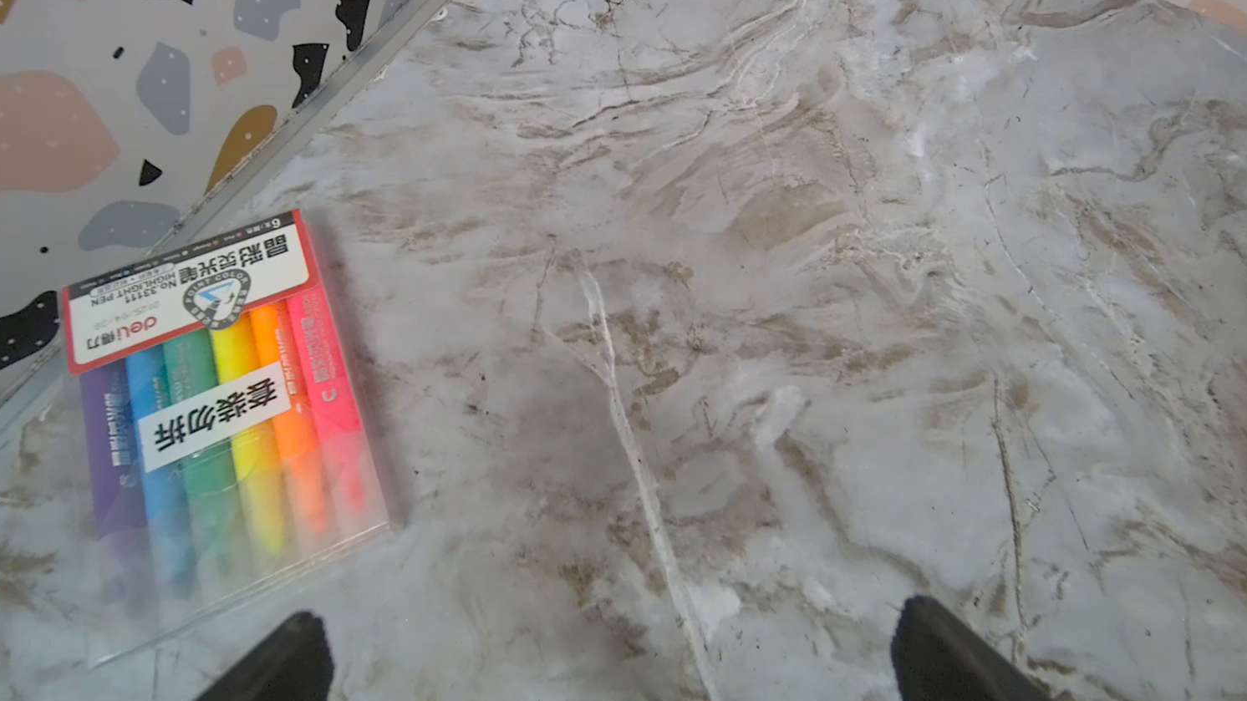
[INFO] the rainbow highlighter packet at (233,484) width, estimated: 95 mm
